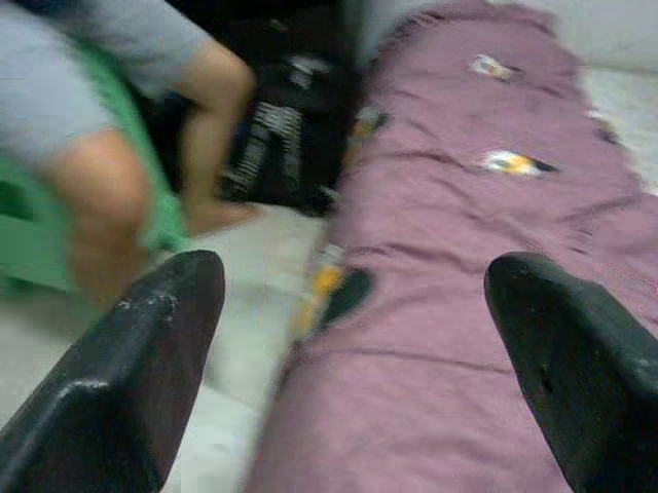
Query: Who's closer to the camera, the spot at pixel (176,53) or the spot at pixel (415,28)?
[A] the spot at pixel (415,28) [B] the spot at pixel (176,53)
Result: [B]
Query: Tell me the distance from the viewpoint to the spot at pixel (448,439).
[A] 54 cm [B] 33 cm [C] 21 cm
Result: [B]
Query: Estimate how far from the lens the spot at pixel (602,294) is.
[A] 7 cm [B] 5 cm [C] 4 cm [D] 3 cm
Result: [A]
